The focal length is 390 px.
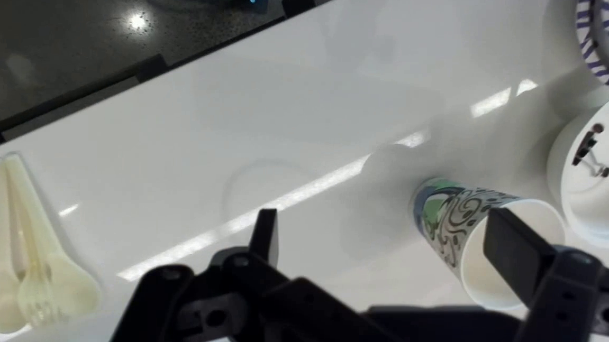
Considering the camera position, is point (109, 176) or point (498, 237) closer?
point (498, 237)

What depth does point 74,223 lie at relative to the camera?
1.073 ft

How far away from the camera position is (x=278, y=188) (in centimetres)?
35.0

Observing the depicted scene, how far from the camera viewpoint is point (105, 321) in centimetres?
35.3

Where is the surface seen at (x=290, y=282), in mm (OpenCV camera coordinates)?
(-3, 28, 98)

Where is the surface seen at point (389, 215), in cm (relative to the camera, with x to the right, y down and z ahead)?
(8.3, 4.4, 37.6)

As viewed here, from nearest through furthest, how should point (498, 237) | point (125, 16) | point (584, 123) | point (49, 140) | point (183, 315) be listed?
point (183, 315)
point (498, 237)
point (49, 140)
point (584, 123)
point (125, 16)

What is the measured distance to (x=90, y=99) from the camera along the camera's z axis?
32.2 cm

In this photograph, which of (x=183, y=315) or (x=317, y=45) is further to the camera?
(x=317, y=45)

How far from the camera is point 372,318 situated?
0.093 meters

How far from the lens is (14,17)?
103.0 cm

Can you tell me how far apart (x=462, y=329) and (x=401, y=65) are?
28.7cm

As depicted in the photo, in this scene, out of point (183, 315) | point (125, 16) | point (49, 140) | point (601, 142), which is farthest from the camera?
point (125, 16)

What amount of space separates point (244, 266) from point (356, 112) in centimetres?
25.3

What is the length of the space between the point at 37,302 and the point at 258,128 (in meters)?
0.234

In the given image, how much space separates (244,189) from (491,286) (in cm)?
21.0

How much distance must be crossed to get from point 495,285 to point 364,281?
14.0 cm

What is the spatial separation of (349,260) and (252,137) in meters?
0.154

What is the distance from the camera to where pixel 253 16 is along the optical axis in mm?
1122

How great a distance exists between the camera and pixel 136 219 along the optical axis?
33.5cm

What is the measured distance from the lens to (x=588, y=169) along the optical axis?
1.284 ft

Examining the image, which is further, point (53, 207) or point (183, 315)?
point (53, 207)

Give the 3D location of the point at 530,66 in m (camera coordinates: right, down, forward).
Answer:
(0.212, -0.098, 0.361)
